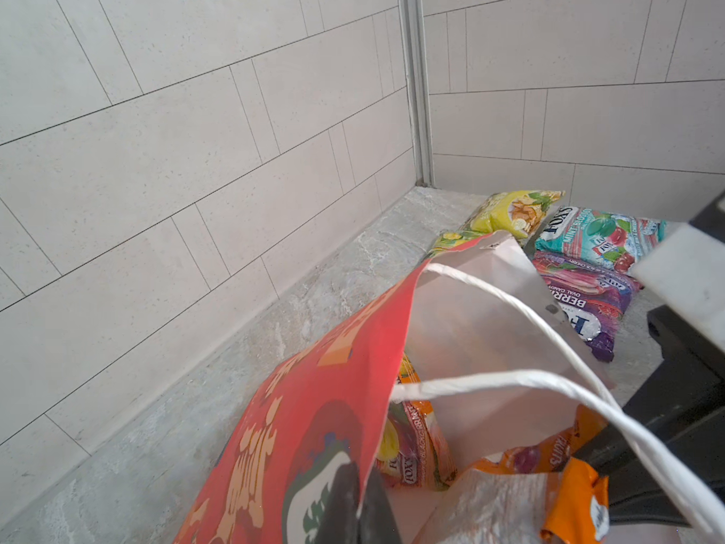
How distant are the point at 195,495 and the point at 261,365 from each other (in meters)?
0.162

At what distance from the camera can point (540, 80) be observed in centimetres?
66.1

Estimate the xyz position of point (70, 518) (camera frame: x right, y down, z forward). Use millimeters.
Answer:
(-324, 255, 381)

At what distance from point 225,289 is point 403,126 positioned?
500 mm

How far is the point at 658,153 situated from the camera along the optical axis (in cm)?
60.5

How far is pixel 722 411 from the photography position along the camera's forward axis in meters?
0.147

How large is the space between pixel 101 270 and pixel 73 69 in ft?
0.679

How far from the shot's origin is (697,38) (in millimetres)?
506

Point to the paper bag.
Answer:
[301, 407]

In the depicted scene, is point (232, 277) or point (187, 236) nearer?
point (187, 236)

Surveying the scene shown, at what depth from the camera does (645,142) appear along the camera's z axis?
2.000 ft

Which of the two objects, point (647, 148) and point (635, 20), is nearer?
point (635, 20)

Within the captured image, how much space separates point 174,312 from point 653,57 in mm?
791

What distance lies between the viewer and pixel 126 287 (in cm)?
45.4

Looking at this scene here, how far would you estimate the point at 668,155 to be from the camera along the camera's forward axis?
0.597 meters

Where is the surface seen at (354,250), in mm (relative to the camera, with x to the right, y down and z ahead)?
(-18, -36, 684)

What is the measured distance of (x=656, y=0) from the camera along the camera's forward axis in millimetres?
511

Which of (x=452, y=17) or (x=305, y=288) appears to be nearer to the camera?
(x=305, y=288)
